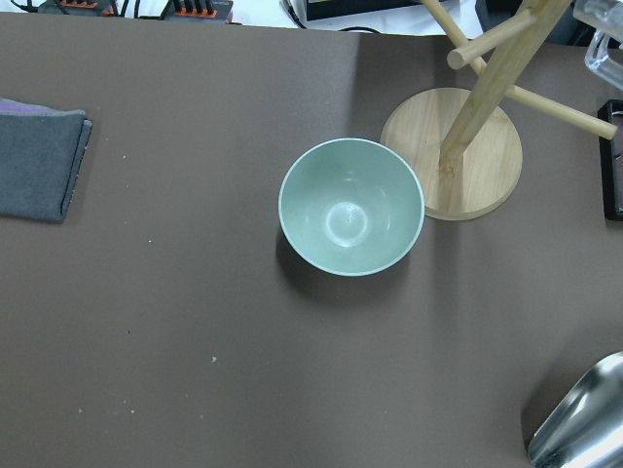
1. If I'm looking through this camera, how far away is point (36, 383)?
17.1 in
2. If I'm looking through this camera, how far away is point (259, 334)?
17.4 in
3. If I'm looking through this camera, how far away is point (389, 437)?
16.4 in
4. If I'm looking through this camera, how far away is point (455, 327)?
17.4 in
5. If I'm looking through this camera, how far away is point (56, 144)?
19.3 in
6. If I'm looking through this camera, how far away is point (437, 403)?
16.7 in
